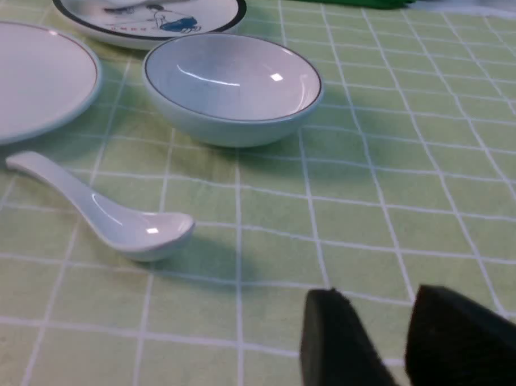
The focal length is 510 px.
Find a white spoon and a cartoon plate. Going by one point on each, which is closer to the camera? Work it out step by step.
White spoon: at (147, 235), depth ≈ 26.9 cm
Cartoon plate: at (159, 24), depth ≈ 49.6 cm
Comparison: 26.9 < 49.6
Closer to the camera: white spoon
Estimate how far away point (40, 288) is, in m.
0.263
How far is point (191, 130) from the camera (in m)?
0.339
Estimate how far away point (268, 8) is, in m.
0.563
